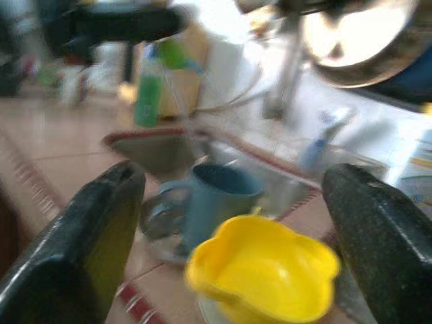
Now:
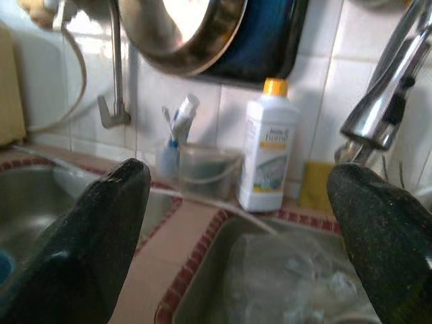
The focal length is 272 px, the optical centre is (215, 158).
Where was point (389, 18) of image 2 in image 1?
out of view
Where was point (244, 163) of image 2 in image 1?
[386, 173]
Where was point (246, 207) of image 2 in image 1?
hidden
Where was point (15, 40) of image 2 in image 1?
[210, 41]
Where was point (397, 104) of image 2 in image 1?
out of view
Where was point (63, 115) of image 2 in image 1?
[227, 102]
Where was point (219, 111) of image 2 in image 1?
[368, 123]
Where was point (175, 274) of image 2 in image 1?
[321, 237]
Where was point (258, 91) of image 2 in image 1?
[415, 113]
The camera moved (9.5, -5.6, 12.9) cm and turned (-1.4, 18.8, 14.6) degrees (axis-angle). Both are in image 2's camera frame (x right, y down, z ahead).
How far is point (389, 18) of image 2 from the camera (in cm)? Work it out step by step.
Same point in image 1: out of view, so can't triangulate
Depth by eye ≈ 43.4 cm
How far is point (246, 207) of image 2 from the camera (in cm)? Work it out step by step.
Same point in image 1: hidden, so can't triangulate
Depth by eye ≈ 48.7 cm
